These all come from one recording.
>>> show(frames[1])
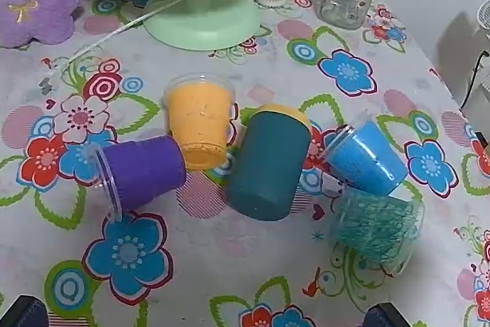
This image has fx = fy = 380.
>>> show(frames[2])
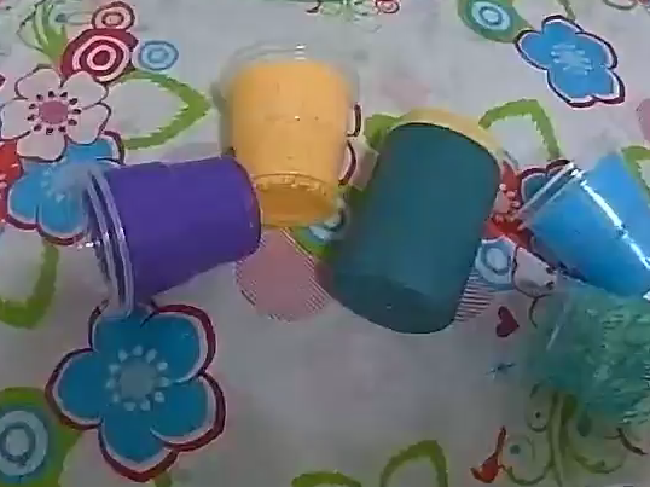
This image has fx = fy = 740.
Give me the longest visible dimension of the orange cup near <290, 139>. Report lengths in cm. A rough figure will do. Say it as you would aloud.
Nine centimetres.
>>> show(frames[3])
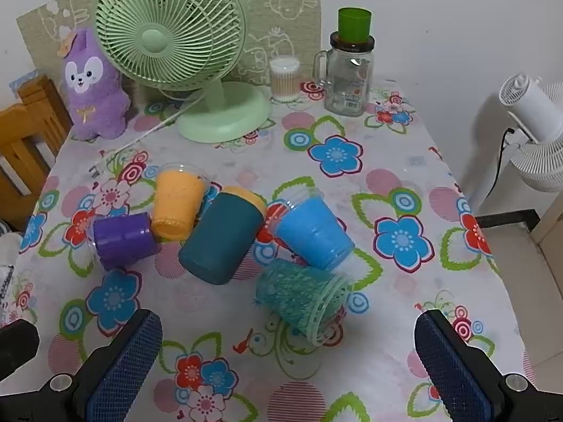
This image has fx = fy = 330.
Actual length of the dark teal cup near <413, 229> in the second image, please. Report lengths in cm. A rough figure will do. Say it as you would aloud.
Eleven centimetres.
